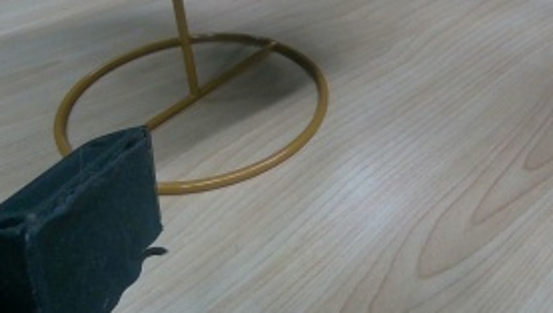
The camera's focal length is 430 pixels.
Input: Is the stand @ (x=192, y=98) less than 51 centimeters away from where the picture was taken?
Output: Yes.
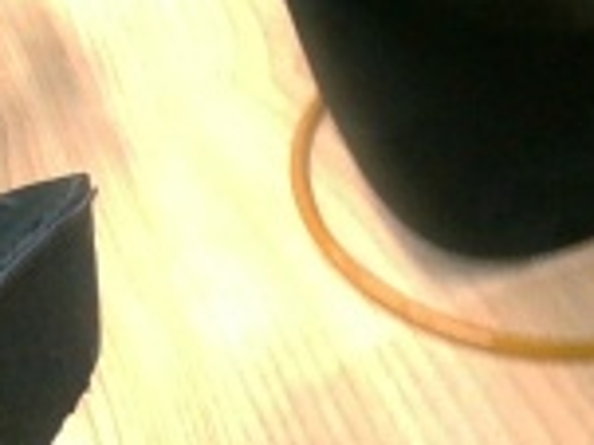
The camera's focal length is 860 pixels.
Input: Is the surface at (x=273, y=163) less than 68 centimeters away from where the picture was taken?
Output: Yes.
